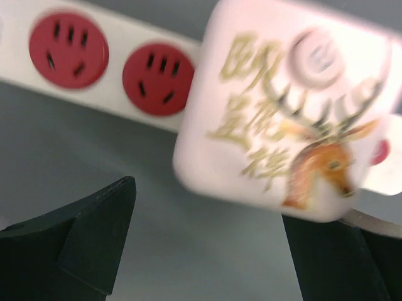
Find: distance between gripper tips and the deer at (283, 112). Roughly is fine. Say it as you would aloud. Nine centimetres
